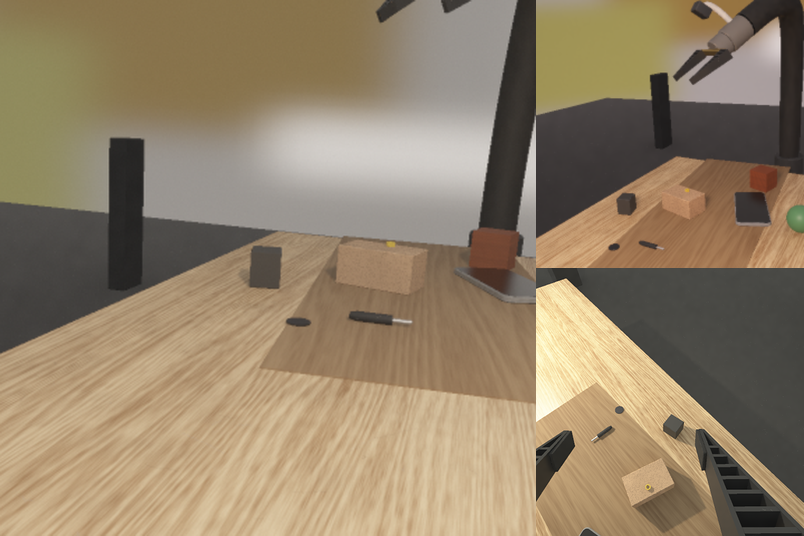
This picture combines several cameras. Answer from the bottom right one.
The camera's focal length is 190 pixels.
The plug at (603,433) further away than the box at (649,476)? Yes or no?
Yes.

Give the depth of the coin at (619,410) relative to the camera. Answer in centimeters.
Approximately 51.3cm.

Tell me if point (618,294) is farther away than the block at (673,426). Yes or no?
Yes.

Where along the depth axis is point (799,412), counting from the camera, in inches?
Approximately 50.4in.

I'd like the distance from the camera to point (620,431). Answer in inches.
Approximately 19.0in.

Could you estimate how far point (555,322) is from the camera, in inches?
Approximately 28.4in.

